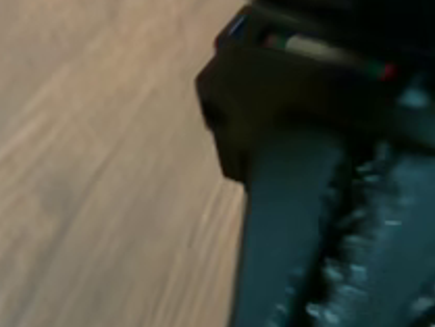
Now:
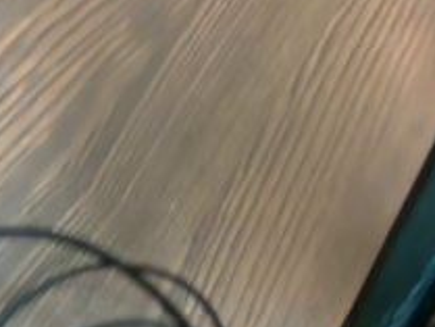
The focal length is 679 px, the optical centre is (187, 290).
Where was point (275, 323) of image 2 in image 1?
out of view
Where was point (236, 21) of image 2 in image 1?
[133, 189]
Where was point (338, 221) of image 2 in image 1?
out of view
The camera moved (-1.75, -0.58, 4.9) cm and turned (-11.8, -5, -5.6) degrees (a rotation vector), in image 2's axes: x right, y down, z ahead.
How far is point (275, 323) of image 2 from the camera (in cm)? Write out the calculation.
Same point in image 1: out of view, so can't triangulate
Estimated depth ~ 45.9 cm
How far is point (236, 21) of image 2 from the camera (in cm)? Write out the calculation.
Same point in image 1: (133, 189)
Lens distortion: small
Without the rotation = (133, 189) rotated by (11.8, 5, 5.6) degrees = (209, 38)
Disparity in x = 209 - 236 = -27 px
Pixels from centre = 209 - 187 = 22 px
Depth = (focal length * move right - pixels from centre * move ahead) / disparity = (679 * (-1.75) - 22 * 4.9) / (-27) = (-1188.25 - 107.8) / (-27) = -1296.05 / (-27) = 48.0 cm
